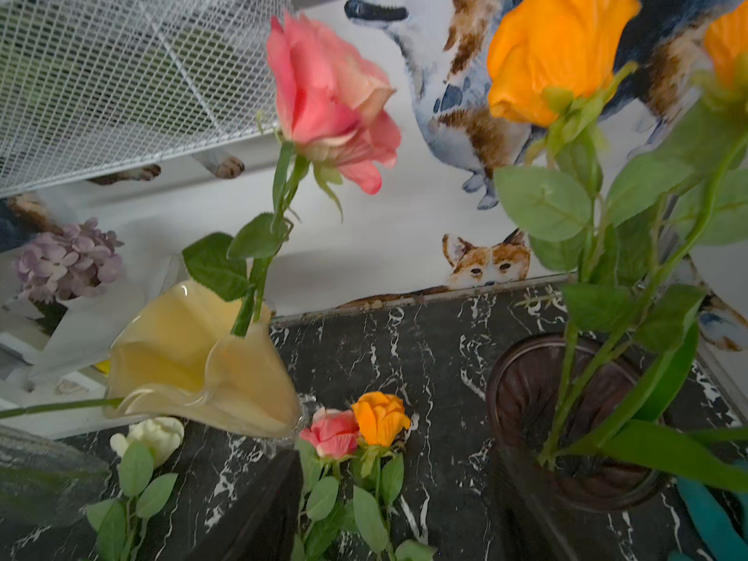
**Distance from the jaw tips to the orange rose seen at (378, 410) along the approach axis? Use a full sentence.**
The gripper's remaining advance to be level with the orange rose seen at (378, 410) is 0.214 metres.

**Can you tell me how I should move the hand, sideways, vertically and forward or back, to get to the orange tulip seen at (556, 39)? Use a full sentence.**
Reaching the orange tulip seen at (556, 39) means the fingers travel 0.069 metres right, 0.118 metres up and 0.119 metres forward.

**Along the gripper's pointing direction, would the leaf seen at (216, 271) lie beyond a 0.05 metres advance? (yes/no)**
Yes.

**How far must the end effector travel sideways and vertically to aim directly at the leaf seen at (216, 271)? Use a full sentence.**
Lining the jaws up with the leaf seen at (216, 271) requires a translation of 0.113 metres left and 0.011 metres up.

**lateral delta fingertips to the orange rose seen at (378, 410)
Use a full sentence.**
Lining my fingers up with the orange rose seen at (378, 410) takes a sideways move of 0.030 metres left.

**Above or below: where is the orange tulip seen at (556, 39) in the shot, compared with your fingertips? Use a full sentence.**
In the shot, the orange tulip seen at (556, 39) is above the fingertips.

